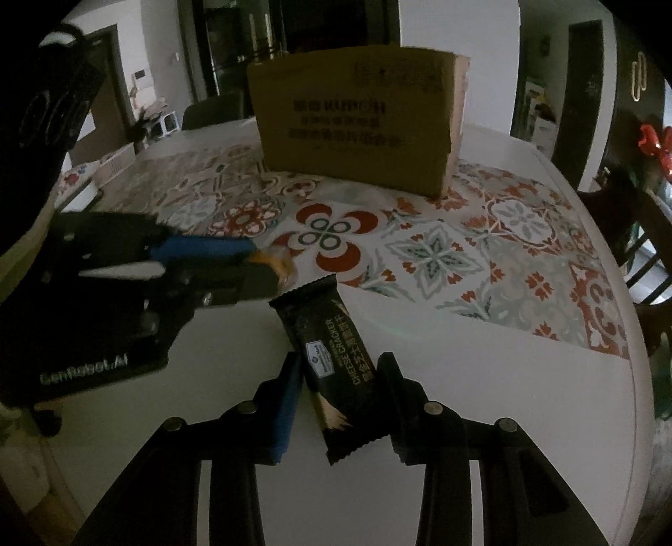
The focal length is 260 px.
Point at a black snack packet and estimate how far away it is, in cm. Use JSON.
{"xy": [339, 370], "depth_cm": 11.3}
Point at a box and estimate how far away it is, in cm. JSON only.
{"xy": [374, 114], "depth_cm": 19.8}
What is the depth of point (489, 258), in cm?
18.1
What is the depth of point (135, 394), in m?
0.123
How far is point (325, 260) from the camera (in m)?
0.191
